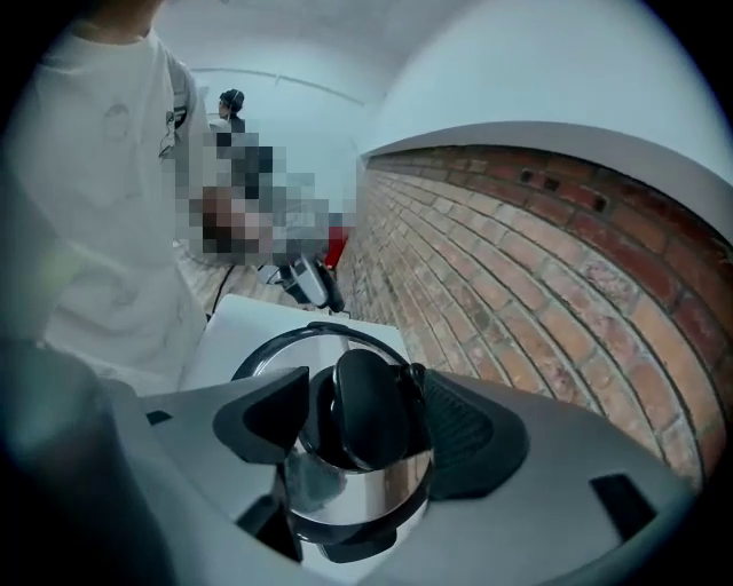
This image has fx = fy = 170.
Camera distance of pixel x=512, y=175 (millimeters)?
324
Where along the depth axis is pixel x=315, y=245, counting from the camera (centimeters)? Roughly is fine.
29
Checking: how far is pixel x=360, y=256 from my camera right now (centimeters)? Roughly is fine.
132
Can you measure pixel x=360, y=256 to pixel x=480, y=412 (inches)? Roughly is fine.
51
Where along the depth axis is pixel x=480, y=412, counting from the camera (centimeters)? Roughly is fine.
5
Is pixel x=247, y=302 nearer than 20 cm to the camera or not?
No
